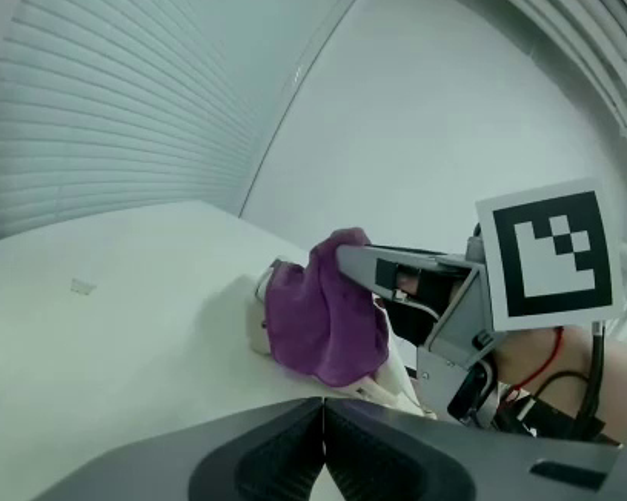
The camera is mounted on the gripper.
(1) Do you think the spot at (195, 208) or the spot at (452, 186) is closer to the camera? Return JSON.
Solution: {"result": "spot at (195, 208)"}
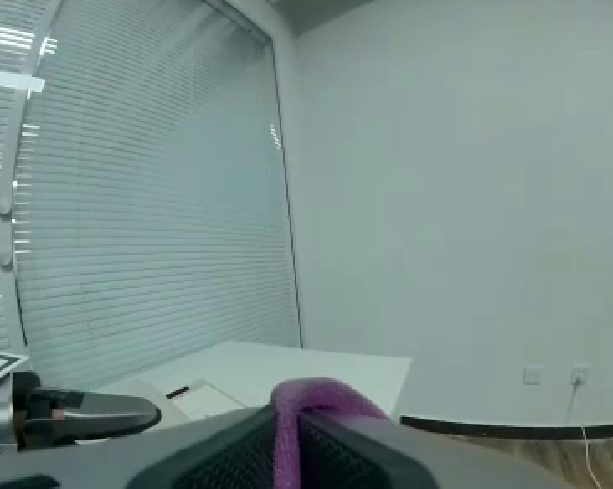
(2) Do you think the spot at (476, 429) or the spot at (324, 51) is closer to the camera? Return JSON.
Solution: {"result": "spot at (476, 429)"}
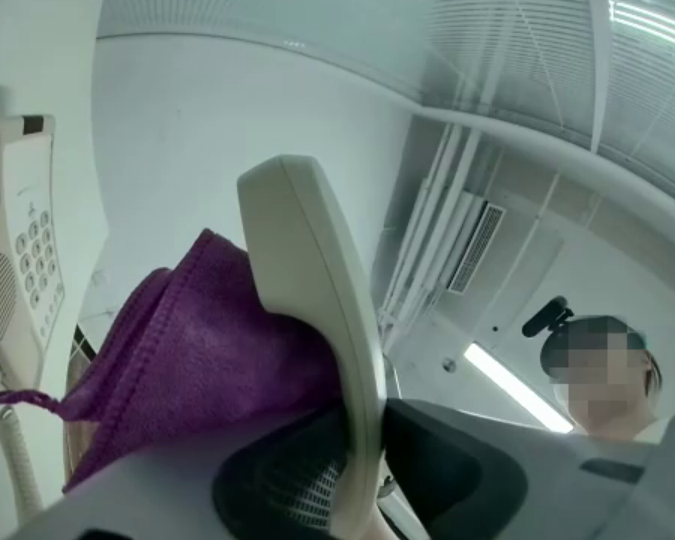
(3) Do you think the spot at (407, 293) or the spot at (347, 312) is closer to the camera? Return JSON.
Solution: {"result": "spot at (347, 312)"}
